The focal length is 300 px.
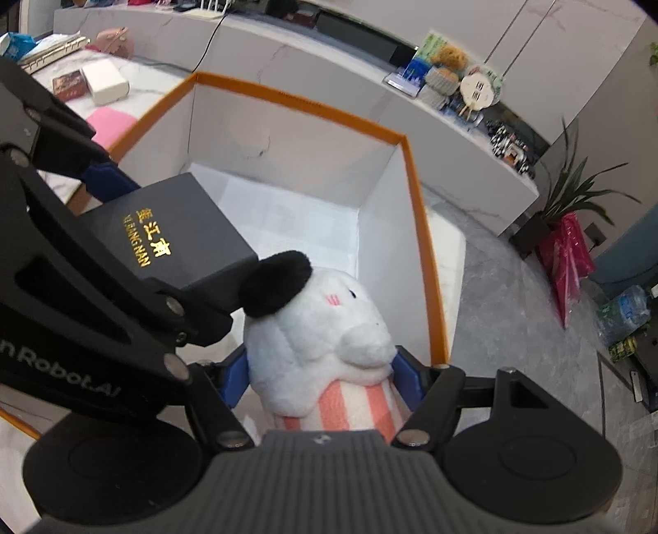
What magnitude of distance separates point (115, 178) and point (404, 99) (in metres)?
1.20

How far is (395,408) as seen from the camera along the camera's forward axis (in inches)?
4.37

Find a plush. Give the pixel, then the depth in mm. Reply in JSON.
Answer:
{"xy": [324, 328], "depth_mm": 112}

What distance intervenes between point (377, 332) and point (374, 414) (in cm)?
3.1

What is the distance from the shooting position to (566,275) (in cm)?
112.5

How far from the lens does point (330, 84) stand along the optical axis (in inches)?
43.28

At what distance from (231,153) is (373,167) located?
0.15 m

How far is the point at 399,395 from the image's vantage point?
11.4cm

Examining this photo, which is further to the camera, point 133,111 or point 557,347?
point 557,347

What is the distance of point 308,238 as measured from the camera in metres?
0.31

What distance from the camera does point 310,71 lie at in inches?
42.37

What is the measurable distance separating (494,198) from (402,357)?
52.70 inches

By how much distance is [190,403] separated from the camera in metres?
0.07

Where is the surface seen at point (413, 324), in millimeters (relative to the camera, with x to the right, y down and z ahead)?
(57, 30, 187)

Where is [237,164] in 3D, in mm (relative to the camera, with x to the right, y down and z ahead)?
(-92, -119, 307)

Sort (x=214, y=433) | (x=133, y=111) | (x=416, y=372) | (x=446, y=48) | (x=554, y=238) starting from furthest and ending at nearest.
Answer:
(x=554, y=238) → (x=446, y=48) → (x=133, y=111) → (x=416, y=372) → (x=214, y=433)

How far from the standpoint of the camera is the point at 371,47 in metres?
1.37

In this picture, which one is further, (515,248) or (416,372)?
(515,248)
